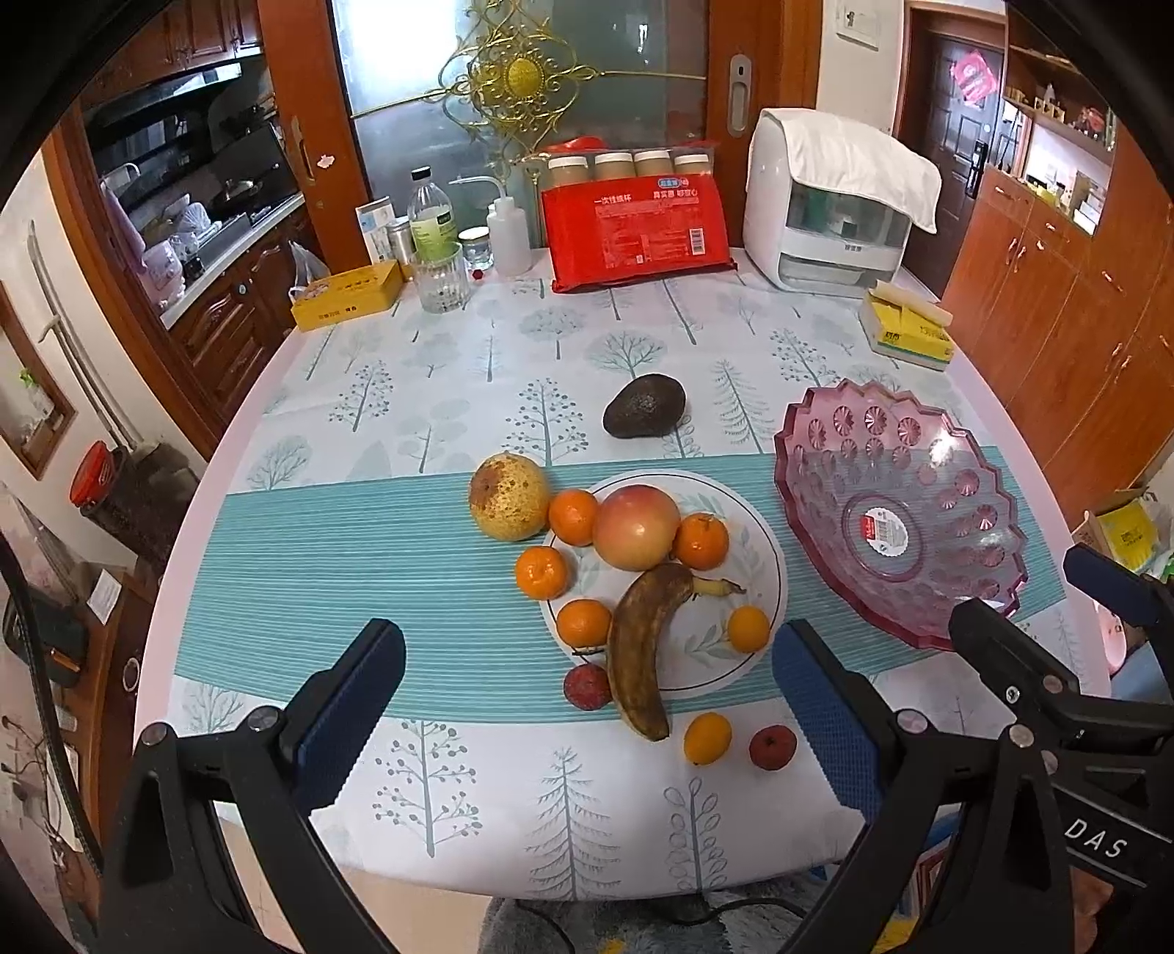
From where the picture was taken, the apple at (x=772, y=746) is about 24.7 cm away.
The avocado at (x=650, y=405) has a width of 7.5 cm.
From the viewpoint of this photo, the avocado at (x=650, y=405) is 40.4 cm away.
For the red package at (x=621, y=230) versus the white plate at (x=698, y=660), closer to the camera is the white plate.
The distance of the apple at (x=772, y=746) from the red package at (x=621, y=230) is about 62.0 cm.
